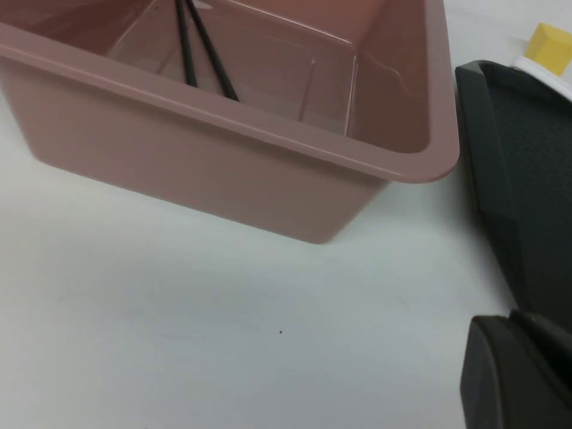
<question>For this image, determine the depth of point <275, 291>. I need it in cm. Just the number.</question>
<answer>26.4</answer>
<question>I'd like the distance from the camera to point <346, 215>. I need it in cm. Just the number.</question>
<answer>25.8</answer>
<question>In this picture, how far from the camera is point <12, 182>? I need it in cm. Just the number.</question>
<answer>26.6</answer>
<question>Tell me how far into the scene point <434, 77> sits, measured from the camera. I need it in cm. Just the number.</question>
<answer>27.7</answer>
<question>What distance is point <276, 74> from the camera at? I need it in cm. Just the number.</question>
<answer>40.2</answer>
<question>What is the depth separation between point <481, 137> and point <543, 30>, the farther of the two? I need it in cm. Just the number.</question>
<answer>16.8</answer>
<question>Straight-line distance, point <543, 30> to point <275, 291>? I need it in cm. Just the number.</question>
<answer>43.3</answer>
